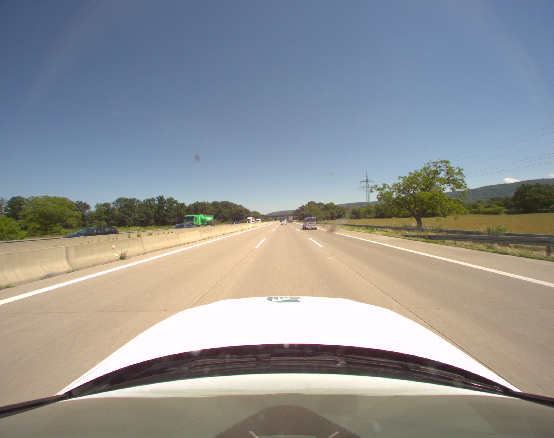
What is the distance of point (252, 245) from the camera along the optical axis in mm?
12904

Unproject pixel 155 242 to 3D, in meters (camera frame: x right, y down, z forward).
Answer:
(-6.75, 1.31, 11.14)

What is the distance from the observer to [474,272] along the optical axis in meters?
5.72

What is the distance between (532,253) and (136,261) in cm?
1587

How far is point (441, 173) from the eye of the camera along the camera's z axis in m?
26.5

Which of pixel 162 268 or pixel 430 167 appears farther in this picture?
pixel 430 167

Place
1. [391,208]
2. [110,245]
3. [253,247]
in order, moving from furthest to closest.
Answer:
[391,208] > [253,247] > [110,245]

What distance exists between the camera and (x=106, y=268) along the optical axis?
686 centimetres

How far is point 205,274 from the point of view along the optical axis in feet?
19.6

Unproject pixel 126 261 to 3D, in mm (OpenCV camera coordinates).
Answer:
(-6162, 1721, 8262)

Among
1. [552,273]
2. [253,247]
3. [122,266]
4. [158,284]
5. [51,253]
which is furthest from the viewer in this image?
[253,247]

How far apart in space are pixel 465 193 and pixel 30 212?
8852 centimetres

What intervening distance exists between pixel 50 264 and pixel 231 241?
1033cm

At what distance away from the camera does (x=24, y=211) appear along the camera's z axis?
50.6 m

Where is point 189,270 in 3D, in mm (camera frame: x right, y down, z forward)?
(-2900, 1631, 6576)

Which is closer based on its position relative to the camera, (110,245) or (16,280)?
(16,280)

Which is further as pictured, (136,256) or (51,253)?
(136,256)

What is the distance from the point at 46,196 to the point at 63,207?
4.34 meters

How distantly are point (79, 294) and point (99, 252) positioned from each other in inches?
162

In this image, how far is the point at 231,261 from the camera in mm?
7770

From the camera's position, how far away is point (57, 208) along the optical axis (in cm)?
5303

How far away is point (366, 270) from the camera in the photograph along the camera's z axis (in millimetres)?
6139

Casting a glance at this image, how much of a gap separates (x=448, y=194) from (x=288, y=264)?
1117 inches
